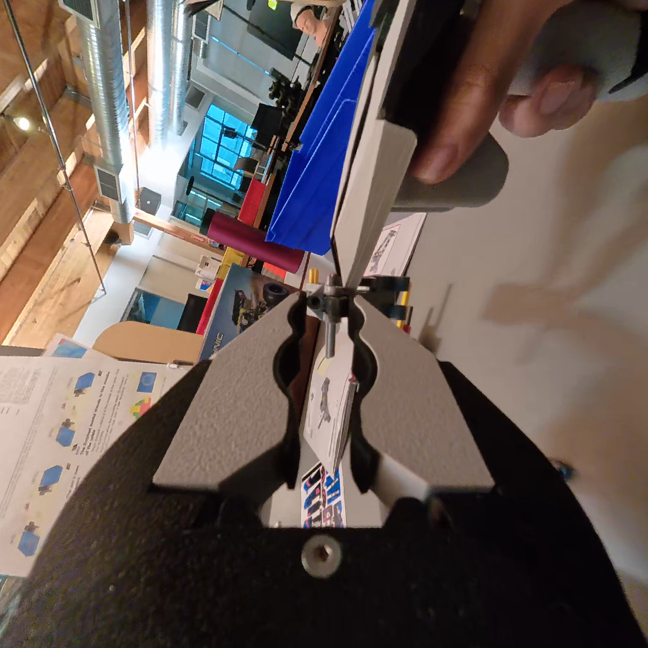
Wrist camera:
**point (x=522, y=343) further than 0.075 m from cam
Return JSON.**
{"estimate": true}

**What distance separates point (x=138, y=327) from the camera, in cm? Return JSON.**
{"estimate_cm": 53.0}

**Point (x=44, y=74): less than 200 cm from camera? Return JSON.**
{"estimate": false}

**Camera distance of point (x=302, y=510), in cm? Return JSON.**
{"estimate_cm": 32.8}

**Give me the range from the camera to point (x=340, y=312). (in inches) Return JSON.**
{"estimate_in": 5.4}

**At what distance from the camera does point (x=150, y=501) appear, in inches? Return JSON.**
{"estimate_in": 2.4}

